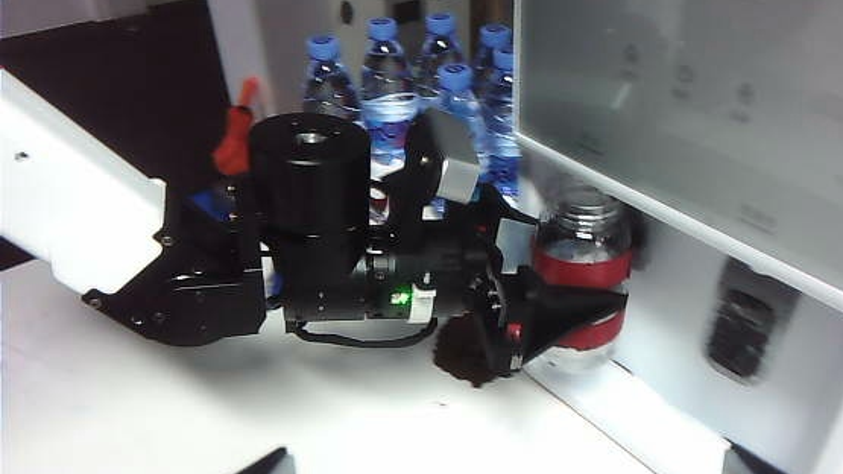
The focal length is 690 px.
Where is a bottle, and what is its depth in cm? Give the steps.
Pixel: (389, 105)
Opposite edges: (388, 18), (388, 164)
Span in the image = 164 − 18 = 146 px
True span ≈ 16.8 cm
Depth = focal length × true span ÷ span in the image = 690 × 16.8 ÷ 146 = 79.4 cm
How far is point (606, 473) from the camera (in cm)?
50.2
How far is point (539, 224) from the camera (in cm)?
44.4
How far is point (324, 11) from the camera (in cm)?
179.5
